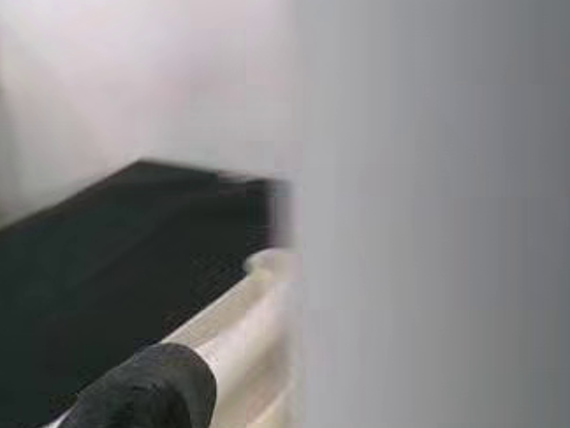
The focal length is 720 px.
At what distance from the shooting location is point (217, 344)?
0.523 metres

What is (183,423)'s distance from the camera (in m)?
0.085

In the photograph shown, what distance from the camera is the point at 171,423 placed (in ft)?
0.267

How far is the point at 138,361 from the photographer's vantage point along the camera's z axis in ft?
0.326

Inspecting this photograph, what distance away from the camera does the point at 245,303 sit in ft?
1.938

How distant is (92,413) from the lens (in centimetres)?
8.0

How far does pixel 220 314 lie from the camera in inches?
23.02
